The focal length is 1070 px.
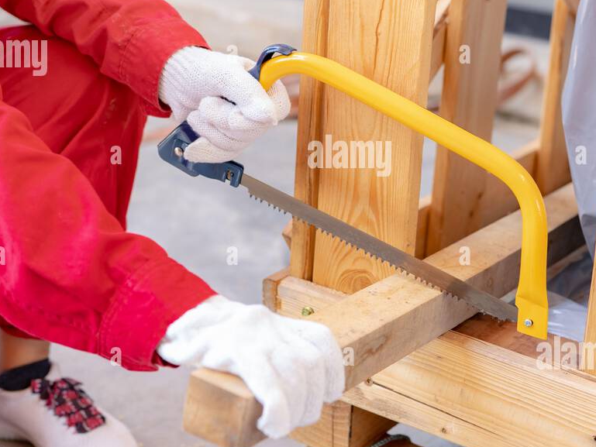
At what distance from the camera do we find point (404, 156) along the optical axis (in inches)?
55.4

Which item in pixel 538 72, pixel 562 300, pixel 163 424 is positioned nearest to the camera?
pixel 562 300

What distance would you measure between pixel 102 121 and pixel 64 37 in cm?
13

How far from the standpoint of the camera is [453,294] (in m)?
1.39

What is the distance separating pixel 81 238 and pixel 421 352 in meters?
0.58

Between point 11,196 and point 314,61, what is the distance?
1.46 feet

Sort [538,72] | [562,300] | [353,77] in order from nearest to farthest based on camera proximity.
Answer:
[353,77] → [562,300] → [538,72]

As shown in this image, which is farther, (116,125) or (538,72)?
(538,72)

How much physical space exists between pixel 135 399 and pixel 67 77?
2.16ft

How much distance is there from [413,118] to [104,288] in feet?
1.53

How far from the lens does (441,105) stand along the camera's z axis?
5.44 ft

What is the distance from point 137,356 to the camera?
1.01m

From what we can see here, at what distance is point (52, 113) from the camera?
1565 millimetres

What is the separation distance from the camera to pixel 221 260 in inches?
97.0

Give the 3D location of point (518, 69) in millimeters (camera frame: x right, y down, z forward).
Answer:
(774, -542, 3708)

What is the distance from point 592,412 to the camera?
4.24 ft

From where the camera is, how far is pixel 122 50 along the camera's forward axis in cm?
150

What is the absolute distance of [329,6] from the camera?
143 centimetres

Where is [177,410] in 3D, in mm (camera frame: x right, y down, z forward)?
(-216, 338, 1947)

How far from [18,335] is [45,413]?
0.45ft

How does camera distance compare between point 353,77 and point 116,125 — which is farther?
point 116,125

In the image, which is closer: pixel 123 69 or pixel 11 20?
pixel 123 69

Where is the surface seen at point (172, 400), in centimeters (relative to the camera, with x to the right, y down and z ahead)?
(-23, 32, 197)
